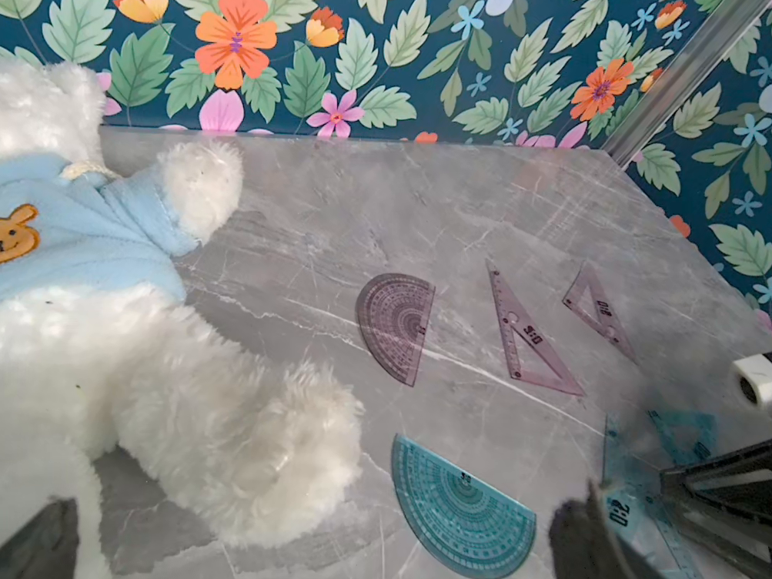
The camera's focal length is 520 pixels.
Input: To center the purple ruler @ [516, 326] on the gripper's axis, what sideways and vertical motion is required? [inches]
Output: Shift 6.4 inches to the right and 6.9 inches down.
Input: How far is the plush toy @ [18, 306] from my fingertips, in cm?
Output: 18.0 centimeters in a straight line.
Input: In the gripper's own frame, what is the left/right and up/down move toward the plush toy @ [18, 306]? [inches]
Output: The in-plane displacement from the gripper axis to the plush toy @ [18, 306] amounts to 5.1 inches to the left and 1.4 inches down.
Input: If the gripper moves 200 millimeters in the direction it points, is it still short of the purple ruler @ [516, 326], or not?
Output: Yes
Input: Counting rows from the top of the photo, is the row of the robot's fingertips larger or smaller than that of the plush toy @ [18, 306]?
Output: The row number is larger for the robot's fingertips.
